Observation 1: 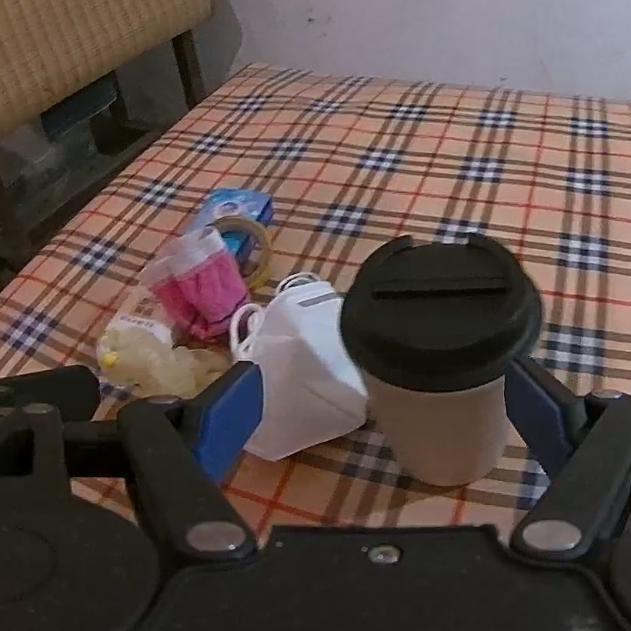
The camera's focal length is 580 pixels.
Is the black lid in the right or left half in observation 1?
right
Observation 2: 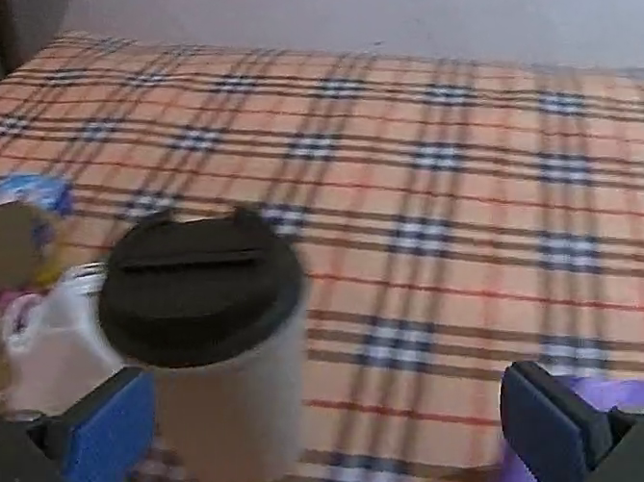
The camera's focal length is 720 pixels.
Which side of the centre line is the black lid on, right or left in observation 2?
left
